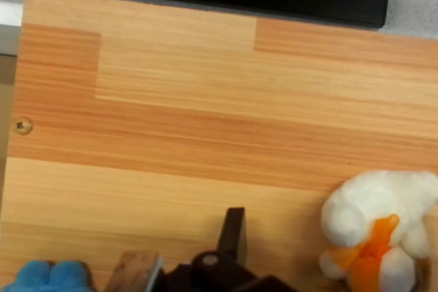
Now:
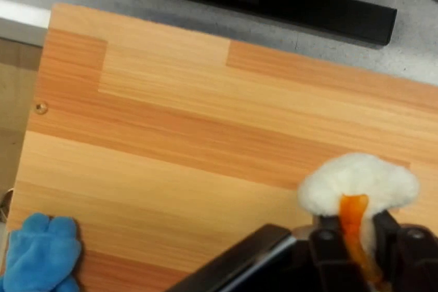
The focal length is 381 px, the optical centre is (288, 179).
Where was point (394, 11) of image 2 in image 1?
out of view
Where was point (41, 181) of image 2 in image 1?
[33, 219]
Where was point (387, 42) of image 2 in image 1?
[382, 24]
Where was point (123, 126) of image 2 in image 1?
[131, 139]
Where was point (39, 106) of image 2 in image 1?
[20, 125]
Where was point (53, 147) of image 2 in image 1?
[44, 175]
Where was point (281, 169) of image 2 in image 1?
[334, 172]
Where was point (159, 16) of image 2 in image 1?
hidden
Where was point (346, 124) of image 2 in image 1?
[410, 109]
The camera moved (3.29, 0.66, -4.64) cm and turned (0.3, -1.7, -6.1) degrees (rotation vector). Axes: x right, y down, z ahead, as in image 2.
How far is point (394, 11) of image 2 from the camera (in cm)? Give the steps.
In image 1: out of view, so can't triangulate
Estimated depth ~ 79.3 cm
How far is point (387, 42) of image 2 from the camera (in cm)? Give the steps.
In image 1: (382, 24)
Lens distortion: small
Without the rotation = (382, 24) rotated by (-0.3, 1.7, 6.1) degrees = (410, 37)
Disparity in x = 410 - 387 = 23 px
Pixels from centre = 410 - 288 = 122 px
Depth = (focal length * move right - pixels from centre * move ahead) / disparity = (381 * 3.29 - 122 * (-4.64)) / 23 = (1253.49 - (-566.08)) / 23 = 1819.57 / 23 = 79.1 cm
